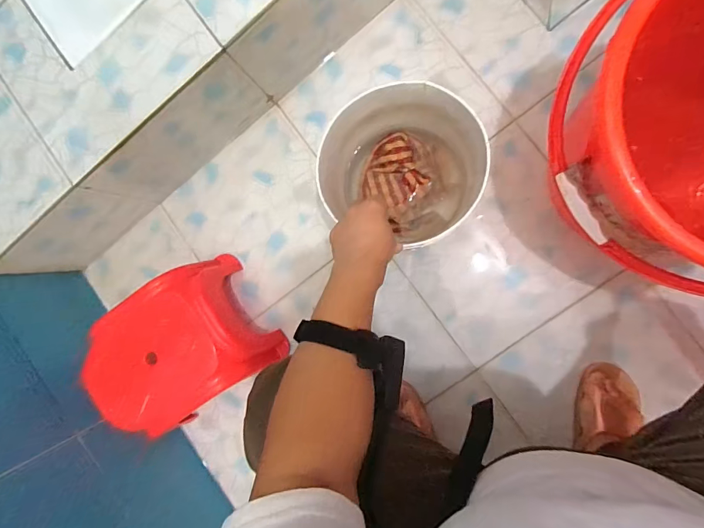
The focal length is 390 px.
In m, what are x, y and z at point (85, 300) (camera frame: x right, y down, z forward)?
(-0.529, 0.073, 0.771)

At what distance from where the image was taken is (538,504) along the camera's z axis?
0.25 metres

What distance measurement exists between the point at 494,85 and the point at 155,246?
68.2 cm

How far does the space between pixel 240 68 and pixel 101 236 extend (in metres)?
0.41

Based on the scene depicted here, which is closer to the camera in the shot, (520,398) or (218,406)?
(520,398)

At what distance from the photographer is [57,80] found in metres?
0.57

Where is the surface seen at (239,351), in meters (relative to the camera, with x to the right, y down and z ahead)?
(-0.177, 0.138, 0.612)

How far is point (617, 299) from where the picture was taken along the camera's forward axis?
2.047ft

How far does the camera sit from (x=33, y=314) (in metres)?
0.67

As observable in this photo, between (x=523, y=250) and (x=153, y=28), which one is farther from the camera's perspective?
(x=523, y=250)

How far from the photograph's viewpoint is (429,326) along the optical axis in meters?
0.68

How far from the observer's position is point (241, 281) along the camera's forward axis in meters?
0.73

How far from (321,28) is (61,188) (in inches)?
18.43

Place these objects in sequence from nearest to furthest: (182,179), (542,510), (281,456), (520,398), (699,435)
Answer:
1. (542,510)
2. (281,456)
3. (699,435)
4. (520,398)
5. (182,179)

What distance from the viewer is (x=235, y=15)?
526mm

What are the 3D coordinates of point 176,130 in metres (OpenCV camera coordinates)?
(-0.285, -0.216, 0.629)

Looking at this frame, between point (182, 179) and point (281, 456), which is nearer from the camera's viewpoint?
point (281, 456)

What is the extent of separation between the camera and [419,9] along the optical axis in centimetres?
67.5

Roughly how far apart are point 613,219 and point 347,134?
1.133ft

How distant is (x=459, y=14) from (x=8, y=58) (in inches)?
27.86

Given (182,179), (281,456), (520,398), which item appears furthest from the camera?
(182,179)

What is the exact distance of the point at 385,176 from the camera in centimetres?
61.6

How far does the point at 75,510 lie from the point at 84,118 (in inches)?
22.82
